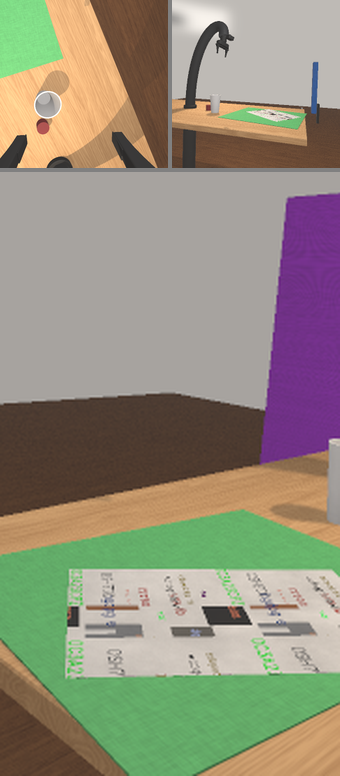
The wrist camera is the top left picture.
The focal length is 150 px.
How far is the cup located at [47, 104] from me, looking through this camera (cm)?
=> Around 45 cm
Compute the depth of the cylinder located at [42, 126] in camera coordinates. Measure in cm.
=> Around 43 cm
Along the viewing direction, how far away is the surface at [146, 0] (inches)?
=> Around 52 in
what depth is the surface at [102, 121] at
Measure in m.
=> Around 0.54 m
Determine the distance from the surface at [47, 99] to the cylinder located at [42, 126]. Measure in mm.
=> Around 84 mm
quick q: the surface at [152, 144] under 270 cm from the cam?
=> Yes
